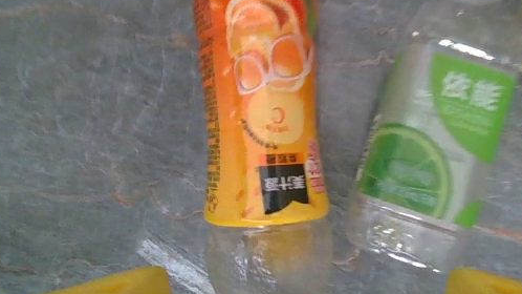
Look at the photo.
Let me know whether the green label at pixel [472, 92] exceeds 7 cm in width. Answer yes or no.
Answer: no
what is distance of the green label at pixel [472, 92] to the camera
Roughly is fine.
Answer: ~18 cm
